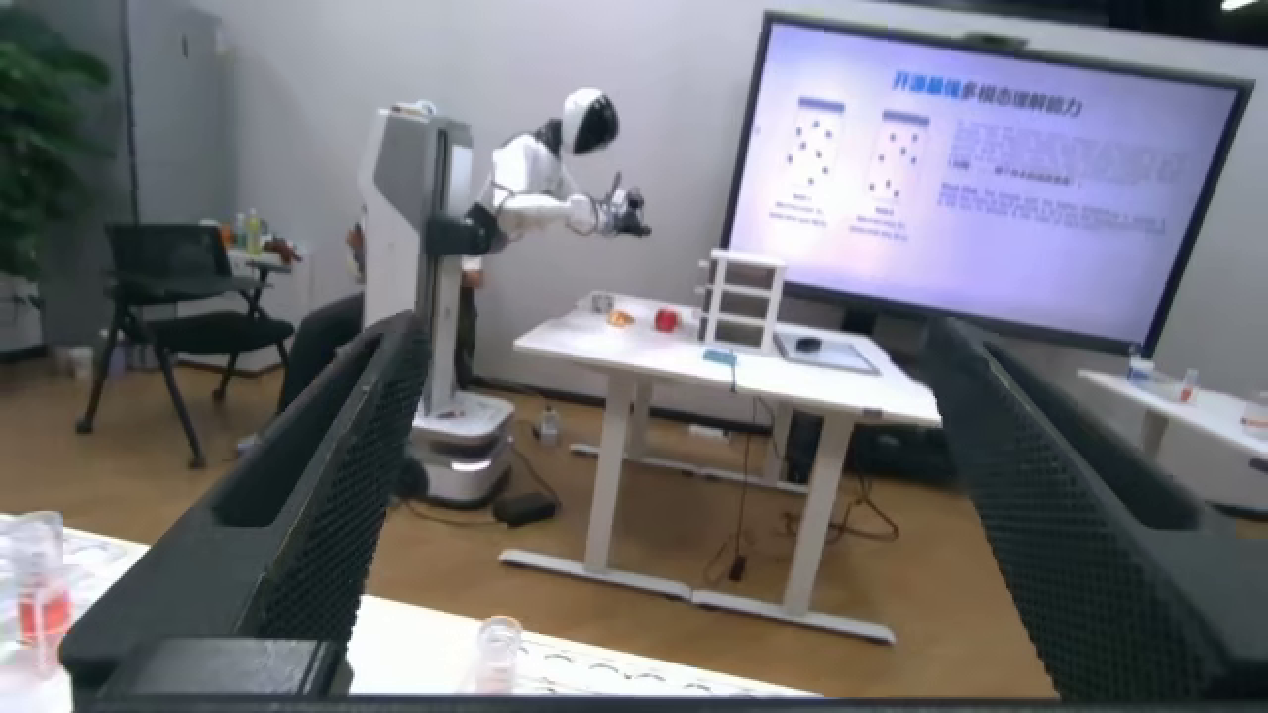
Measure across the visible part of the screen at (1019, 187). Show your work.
True span: about 192.2 cm
Endpoints: (741, 138), (1201, 219)
Span in the image = sqrt((1201 - 741)^2 + (219 - 138)^2) = 467 px
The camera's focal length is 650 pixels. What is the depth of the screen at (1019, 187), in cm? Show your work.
Depth = focal length * true span / span in the image = 650 * 192.2 / 467 = 267.5 cm
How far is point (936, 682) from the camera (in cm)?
171.7
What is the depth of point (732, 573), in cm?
208.0
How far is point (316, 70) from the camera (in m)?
3.31
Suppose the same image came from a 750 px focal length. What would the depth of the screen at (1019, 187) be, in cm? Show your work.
Depth = focal length * true span / span in the image = 750 * 192.2 / 467 = 308.7 cm
